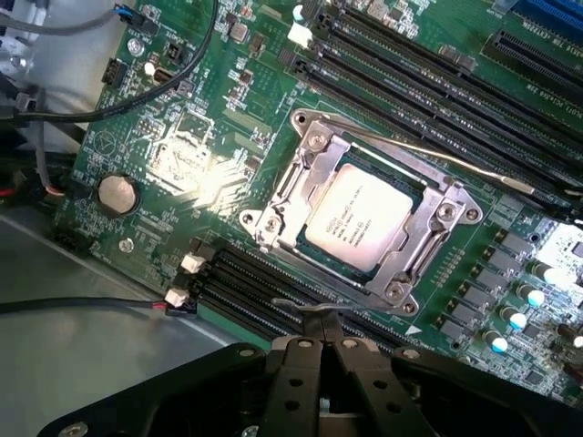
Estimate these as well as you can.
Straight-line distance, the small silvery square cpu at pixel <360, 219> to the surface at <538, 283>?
The distance is about 94 mm.
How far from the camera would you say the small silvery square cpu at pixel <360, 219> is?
I'd estimate 170 mm.
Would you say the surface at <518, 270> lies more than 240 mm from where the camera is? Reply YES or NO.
NO
